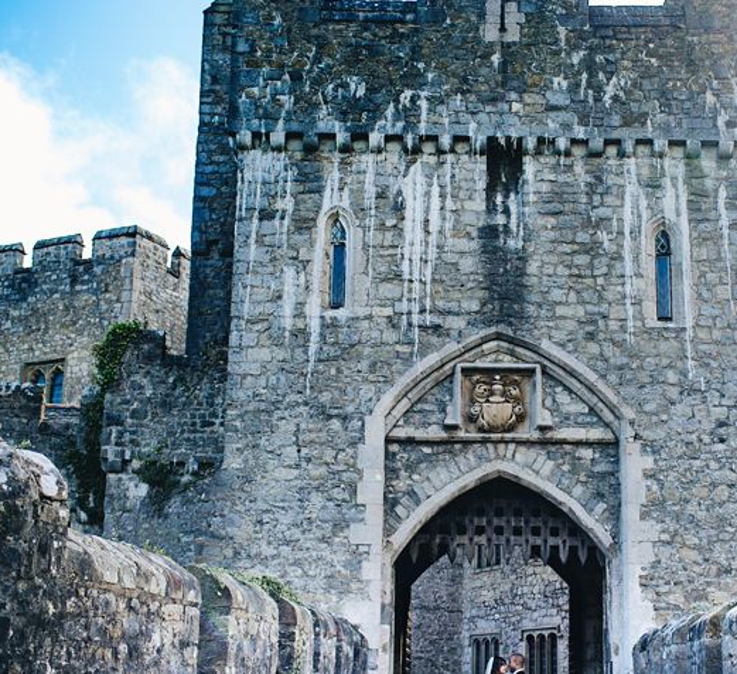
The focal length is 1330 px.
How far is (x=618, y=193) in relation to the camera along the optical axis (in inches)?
570

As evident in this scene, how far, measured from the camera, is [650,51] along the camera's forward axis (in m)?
14.8

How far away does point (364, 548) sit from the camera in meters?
13.6

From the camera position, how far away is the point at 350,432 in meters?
13.9

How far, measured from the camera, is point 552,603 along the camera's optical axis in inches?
962

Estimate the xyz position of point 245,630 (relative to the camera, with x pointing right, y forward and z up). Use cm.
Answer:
(-61, 654, -146)

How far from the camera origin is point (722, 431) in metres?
13.8

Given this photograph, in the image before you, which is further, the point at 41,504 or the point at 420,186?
the point at 420,186

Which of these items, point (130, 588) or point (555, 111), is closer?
point (130, 588)

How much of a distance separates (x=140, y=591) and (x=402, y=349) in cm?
933

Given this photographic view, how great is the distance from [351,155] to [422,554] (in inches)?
184

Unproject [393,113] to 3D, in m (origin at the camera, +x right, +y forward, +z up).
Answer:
(0.28, 14.60, 2.44)

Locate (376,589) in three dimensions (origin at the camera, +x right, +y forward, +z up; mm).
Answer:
(86, 13491, -2577)

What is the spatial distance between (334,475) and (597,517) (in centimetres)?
277

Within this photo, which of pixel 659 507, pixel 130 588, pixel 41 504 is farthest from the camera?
pixel 659 507

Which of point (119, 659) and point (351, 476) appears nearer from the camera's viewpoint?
point (119, 659)

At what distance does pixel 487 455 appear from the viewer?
13984 millimetres

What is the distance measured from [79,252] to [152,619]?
23313 millimetres

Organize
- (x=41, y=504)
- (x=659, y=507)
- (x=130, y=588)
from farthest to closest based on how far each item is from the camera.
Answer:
(x=659, y=507) > (x=130, y=588) > (x=41, y=504)

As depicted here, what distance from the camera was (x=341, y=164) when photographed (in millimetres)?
14570

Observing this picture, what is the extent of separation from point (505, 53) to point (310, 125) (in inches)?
91.2

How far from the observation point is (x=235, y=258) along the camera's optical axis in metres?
14.3

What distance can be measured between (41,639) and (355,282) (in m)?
10.4
